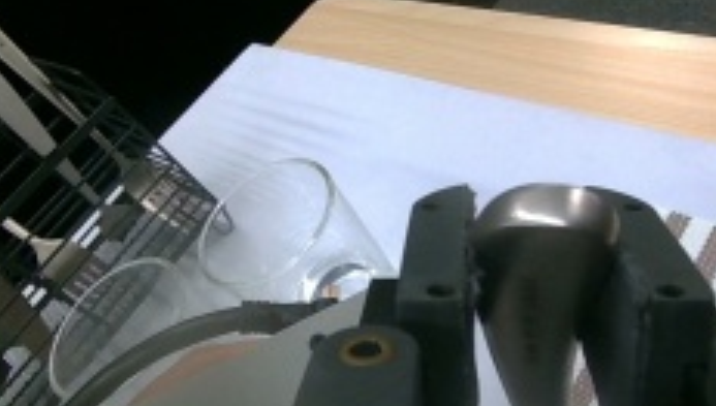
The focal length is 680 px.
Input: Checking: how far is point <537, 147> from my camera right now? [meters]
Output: 0.384 meters.
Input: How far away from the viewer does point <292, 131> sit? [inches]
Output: 20.0 inches.
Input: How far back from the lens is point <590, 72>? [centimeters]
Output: 42.6 centimeters.
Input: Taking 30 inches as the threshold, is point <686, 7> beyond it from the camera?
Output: Yes.
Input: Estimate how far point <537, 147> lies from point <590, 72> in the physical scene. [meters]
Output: 0.083 meters.
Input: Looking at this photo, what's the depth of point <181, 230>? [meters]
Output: 0.456 meters.
